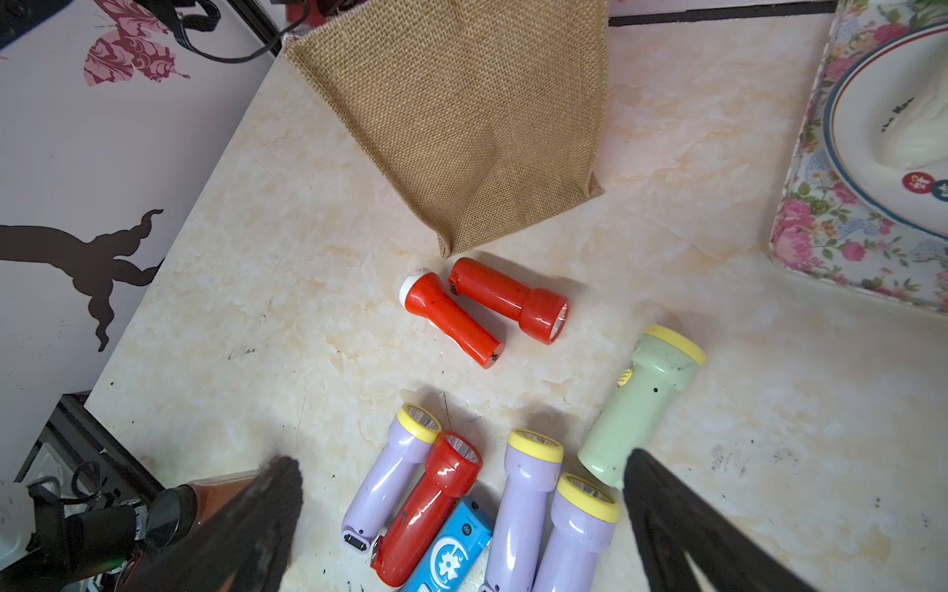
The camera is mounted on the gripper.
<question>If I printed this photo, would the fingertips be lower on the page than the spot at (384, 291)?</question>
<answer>Yes.</answer>
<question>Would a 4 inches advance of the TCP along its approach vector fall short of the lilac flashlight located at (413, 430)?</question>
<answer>yes</answer>
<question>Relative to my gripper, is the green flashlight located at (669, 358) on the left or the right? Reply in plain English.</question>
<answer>To grasp the green flashlight located at (669, 358), the jaws have to slide right.</answer>
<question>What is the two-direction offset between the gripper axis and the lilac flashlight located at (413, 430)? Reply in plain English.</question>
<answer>In the tool frame, pointing the fingers straight at the lilac flashlight located at (413, 430) calls for a shift of 1.8 inches left and 6.2 inches down.</answer>
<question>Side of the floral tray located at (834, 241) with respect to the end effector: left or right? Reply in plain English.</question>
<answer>In the photo, the floral tray located at (834, 241) is found to the right of the gripper.</answer>
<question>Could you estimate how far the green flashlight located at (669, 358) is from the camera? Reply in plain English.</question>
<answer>The scene depth at the green flashlight located at (669, 358) is 10.0 inches.</answer>
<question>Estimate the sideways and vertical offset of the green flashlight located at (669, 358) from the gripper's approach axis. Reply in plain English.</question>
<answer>The sideways and vertical offset from the gripper's axis to the green flashlight located at (669, 358) is 6.2 inches right and 2.9 inches down.</answer>
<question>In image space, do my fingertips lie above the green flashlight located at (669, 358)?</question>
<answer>No.</answer>
